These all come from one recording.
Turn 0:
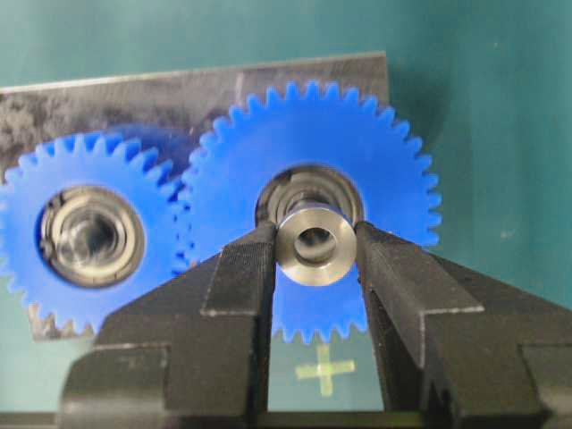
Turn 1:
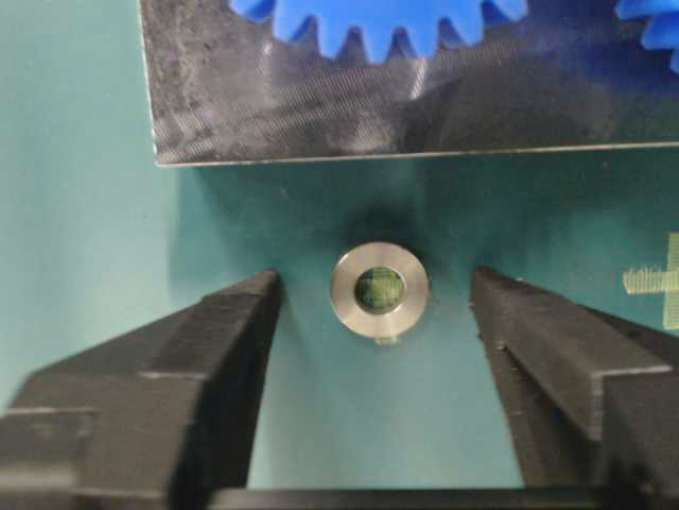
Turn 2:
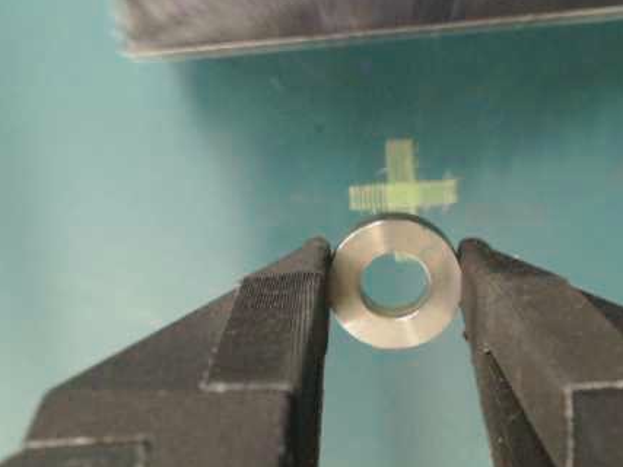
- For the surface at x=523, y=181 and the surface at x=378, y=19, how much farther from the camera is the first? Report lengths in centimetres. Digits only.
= 3.4
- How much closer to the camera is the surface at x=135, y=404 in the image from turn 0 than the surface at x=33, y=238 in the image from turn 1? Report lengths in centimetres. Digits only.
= 8.7
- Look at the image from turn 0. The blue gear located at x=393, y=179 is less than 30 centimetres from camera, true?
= yes
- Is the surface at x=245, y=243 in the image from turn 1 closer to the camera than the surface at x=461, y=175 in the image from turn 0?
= yes
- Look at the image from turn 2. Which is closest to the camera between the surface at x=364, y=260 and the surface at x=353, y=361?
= surface at x=364, y=260
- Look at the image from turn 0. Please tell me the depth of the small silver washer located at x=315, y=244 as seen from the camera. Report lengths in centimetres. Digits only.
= 16.3
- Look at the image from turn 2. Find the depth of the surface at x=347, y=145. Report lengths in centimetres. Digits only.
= 19.8
